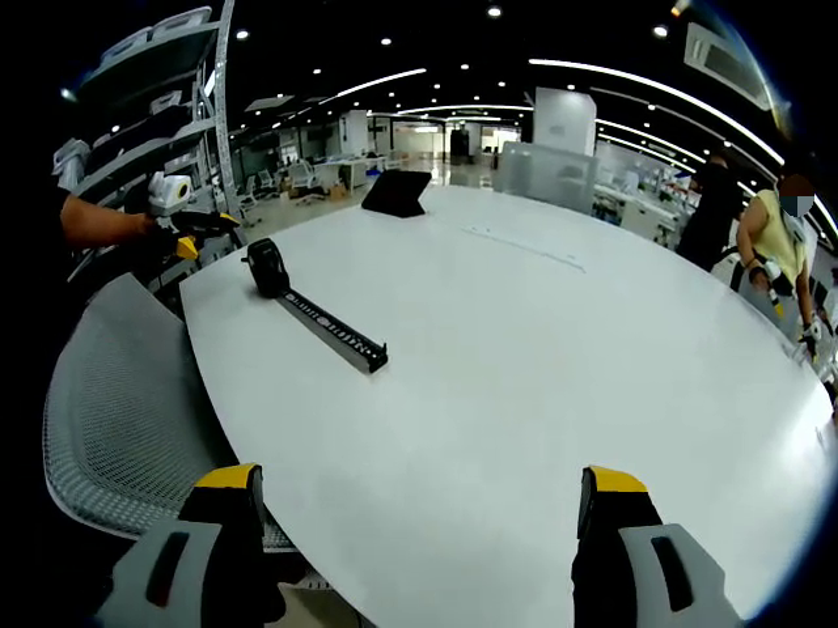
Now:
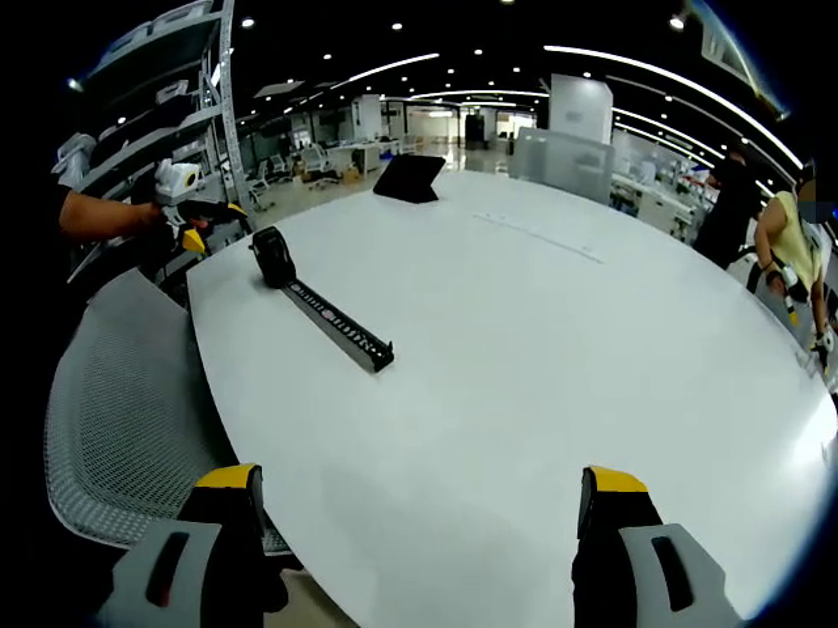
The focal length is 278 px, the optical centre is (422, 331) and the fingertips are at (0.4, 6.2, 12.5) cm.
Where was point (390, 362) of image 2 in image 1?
[384, 363]
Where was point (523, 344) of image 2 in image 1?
[511, 346]
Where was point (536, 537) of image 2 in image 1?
[531, 540]
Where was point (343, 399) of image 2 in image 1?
[339, 402]
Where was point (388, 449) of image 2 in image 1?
[385, 446]
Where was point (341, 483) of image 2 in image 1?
[339, 484]
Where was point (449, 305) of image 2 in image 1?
[439, 311]
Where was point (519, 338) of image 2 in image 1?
[507, 341]
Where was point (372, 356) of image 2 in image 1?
[367, 358]
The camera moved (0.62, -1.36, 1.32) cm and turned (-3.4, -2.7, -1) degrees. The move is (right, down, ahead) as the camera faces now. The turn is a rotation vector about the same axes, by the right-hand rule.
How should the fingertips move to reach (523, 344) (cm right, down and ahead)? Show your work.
Match in image 1: (511, 346)
Lens distortion: small
With the camera's turn undone = (511, 346) rotated by (3.4, 2.7, 1) degrees = (525, 331)
Shift in y = 331 - 344 = -13 px
Pixels from centre = 331 - 331 = 0 px
Depth = (focal length × move down - pixels from centre × move ahead) / shift = (278 × (-1.36) - 0 × 1.32) / (-13) = (-378.08 - 0) / (-13) = -378.08 / (-13) = 29.1 cm
Right of the camera ≈ 11.0 cm
Down from the camera ≈ 1.4 cm
Offset = (right, down, depth) - fingertips = (11.0, 1.4, 29.1) - (0.4, 6.2, 12.5) = (10.6, -4.8, 16.6) cm
Between the fingers? no
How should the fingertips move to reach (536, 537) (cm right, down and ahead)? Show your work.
Match in image 1: (531, 540)
Lens distortion: too large to triangulate
Depth by eye ≈ 14.4 cm
Right of the camera ≈ 8.0 cm
Down from the camera ≈ 14.5 cm
Offset = (right, down, depth) - fingertips = (8.0, 14.5, 14.4) - (0.4, 6.2, 12.5) = (7.6, 8.3, 1.9) cm
Between the fingers? no
